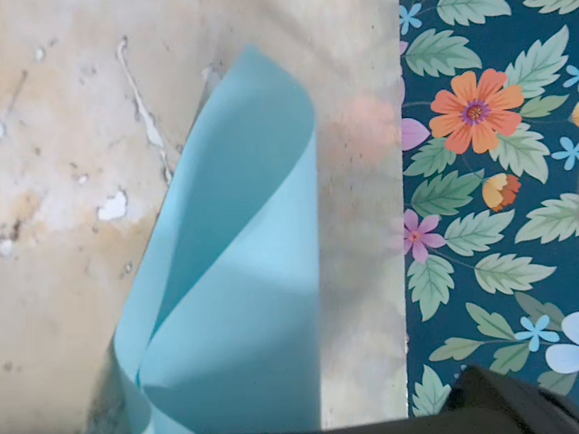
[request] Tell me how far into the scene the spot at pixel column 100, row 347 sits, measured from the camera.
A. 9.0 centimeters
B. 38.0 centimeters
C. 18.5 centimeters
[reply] A
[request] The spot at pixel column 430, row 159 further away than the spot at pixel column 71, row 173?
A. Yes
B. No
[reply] A
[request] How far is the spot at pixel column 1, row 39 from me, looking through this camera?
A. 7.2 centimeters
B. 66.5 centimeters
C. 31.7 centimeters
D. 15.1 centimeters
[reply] A
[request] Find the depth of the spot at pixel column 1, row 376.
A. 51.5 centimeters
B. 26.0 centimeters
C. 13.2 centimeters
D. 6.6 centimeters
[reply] D
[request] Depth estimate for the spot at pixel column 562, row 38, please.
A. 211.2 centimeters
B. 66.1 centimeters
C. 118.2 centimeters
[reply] B
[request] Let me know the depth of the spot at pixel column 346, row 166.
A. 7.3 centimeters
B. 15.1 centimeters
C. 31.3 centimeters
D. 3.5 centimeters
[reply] C
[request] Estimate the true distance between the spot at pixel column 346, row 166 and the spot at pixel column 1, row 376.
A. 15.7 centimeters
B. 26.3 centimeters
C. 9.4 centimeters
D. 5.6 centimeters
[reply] B
